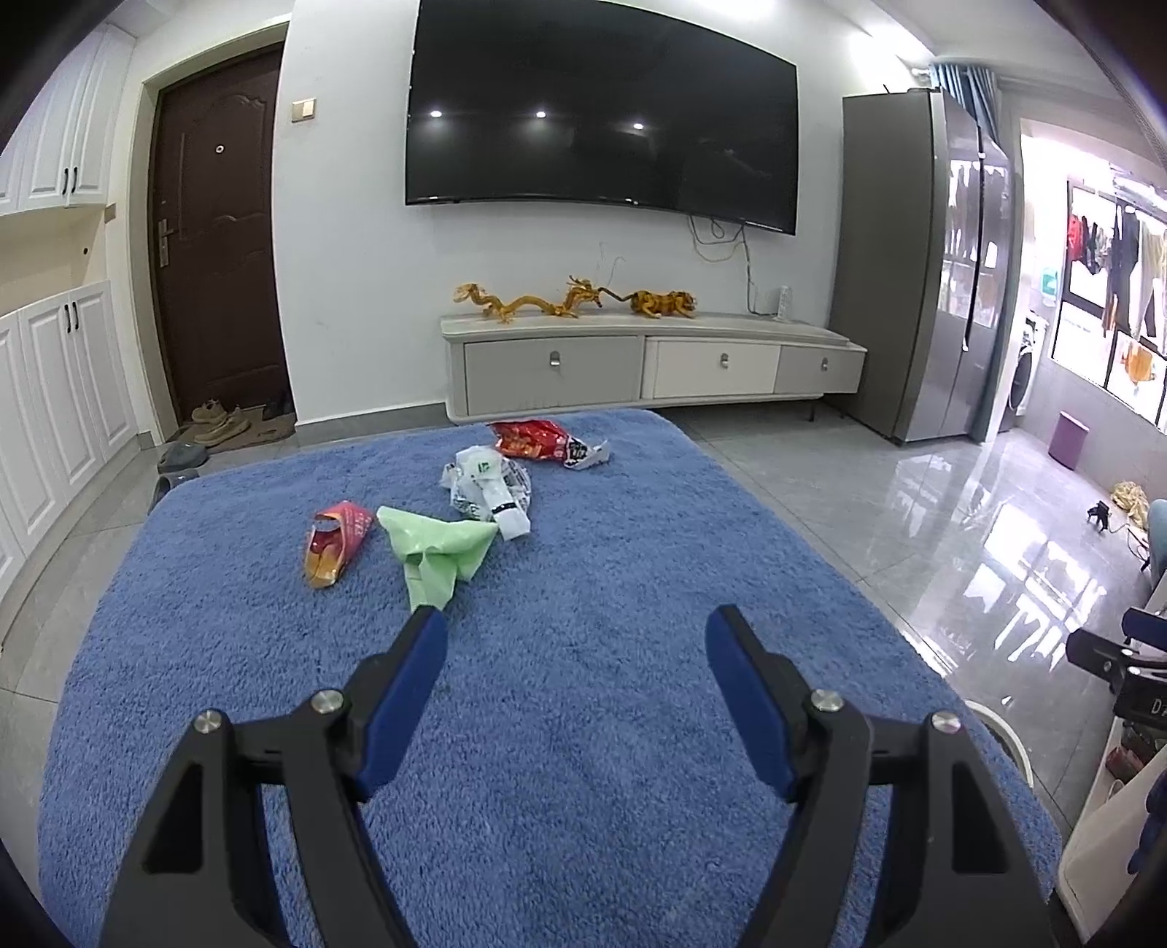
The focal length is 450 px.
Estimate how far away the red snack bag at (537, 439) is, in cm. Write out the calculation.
Real span ≈ 10.5 cm
Edge pixels: (495, 432), (609, 453)
Apparent span = √((609 - 495)² + (453 - 432)²) = 116 px
Depth = focal length × real span / apparent span = 450 × 10.5 / 116 = 40.7 cm
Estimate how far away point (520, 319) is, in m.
1.352
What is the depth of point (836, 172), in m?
1.490
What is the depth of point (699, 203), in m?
1.394
